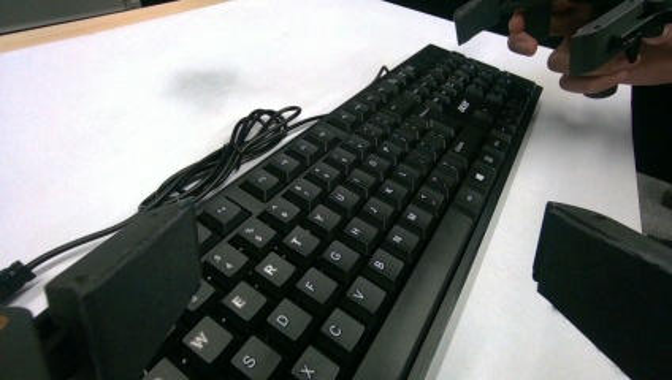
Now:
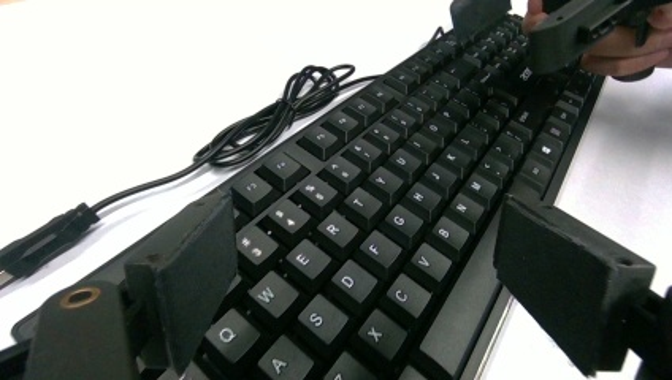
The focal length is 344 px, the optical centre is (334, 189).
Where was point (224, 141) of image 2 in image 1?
[169, 188]
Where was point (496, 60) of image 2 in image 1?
[435, 95]
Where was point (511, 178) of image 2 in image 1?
[446, 206]
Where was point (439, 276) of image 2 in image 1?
[373, 308]
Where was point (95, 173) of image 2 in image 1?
[36, 228]
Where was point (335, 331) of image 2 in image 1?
[267, 372]
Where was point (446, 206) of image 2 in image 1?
[383, 238]
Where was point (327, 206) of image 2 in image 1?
[265, 247]
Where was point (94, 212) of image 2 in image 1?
[29, 270]
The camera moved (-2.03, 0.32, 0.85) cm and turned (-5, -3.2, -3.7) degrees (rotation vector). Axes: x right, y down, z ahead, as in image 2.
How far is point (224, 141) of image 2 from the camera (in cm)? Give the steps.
In image 1: (169, 188)
Lens distortion: small
Without the rotation = (169, 188) rotated by (5, 3.2, 3.7) degrees = (193, 148)
Parallax in x = 193 − 224 = -31 px
Pixels from centre = 193 − 334 = -141 px
Depth = (focal length × move right − pixels from centre × move ahead) ÷ parallax = (344 × (-2.03) − (-141) × 0.85) ÷ (-31) = (-698.32 − (-119.85)) ÷ (-31) = -578.47 ÷ (-31) = 18.7 cm
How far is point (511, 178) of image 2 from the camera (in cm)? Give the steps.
In image 1: (446, 206)
Lens distortion: small
Without the rotation = (446, 206) rotated by (5, 3.2, 3.7) degrees = (467, 184)
Parallax in x = 467 − 511 = -44 px
Pixels from centre = 467 − 334 = 133 px
Depth = (focal length × move right − pixels from centre × move ahead) ÷ parallax = (344 × (-2.03) − 133 × 0.85) ÷ (-44) = (-698.32 − 113.05) ÷ (-44) = -811.37 ÷ (-44) = 18.4 cm
